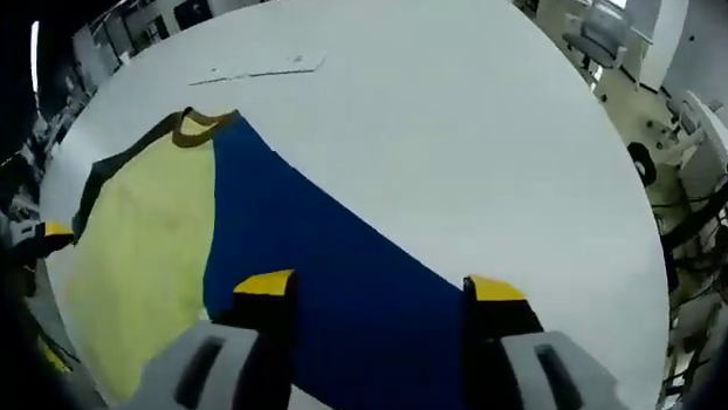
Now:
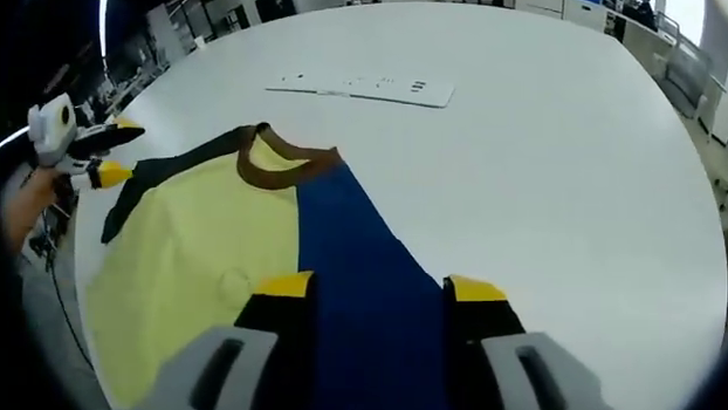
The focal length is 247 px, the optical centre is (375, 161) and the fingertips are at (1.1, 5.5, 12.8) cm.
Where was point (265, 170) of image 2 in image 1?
[193, 135]
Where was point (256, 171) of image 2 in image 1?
[187, 137]
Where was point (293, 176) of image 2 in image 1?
[211, 133]
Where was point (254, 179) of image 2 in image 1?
[186, 143]
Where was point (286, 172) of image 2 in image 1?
[206, 132]
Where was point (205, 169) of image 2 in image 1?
[149, 150]
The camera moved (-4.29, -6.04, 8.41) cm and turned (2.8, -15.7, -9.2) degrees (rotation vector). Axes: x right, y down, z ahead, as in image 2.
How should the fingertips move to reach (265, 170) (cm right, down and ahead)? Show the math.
In image 1: (193, 135)
Lens distortion: too large to triangulate
Depth ~ 22.6 cm
Right of the camera ~ -10.9 cm
Down from the camera ~ 0.8 cm
From the fingertips = (right, down, depth) - fingertips = (-10.9, 0.8, 22.6) - (1.1, 5.5, 12.8) = (-12.0, -4.7, 9.8) cm
Between the fingers? no
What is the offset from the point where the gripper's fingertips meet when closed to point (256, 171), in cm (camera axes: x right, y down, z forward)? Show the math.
In image 1: (187, 137)
Lens distortion: too large to triangulate
Depth ~ 22.7 cm
Right of the camera ~ -11.9 cm
Down from the camera ~ 1.0 cm
From the fingertips = (right, down, depth) - fingertips = (-11.9, 1.0, 22.7) - (1.1, 5.5, 12.8) = (-13.0, -4.5, 9.9) cm
Between the fingers? no
